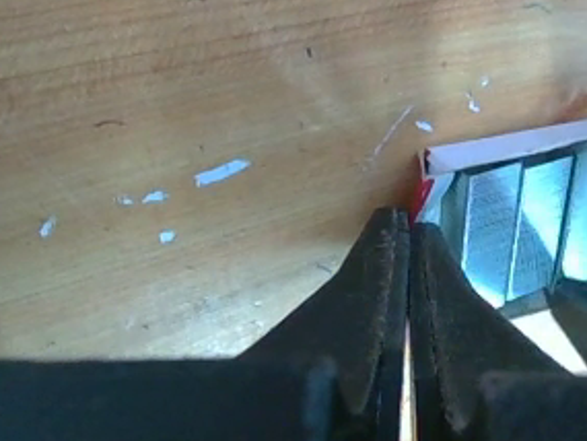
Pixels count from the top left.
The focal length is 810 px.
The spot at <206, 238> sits 13.6 cm from the camera.
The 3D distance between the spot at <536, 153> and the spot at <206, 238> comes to 6.3 cm.
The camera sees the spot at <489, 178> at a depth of 14.6 cm.
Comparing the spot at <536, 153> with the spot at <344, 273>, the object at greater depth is the spot at <536, 153>.
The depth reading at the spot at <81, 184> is 12.2 cm.
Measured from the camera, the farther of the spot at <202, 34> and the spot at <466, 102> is the spot at <466, 102>.
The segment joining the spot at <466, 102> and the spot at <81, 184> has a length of 6.8 cm.
